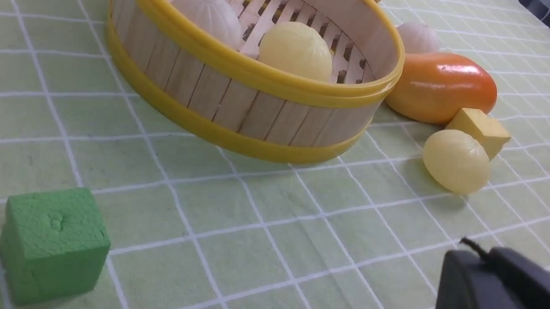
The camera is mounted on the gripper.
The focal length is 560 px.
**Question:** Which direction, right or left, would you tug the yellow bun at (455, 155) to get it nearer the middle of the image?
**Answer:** left

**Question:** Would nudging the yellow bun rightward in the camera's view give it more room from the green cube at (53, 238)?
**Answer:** yes

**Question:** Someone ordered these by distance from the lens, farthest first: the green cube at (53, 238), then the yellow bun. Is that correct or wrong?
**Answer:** wrong

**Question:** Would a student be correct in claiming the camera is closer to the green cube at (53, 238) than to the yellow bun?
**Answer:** yes

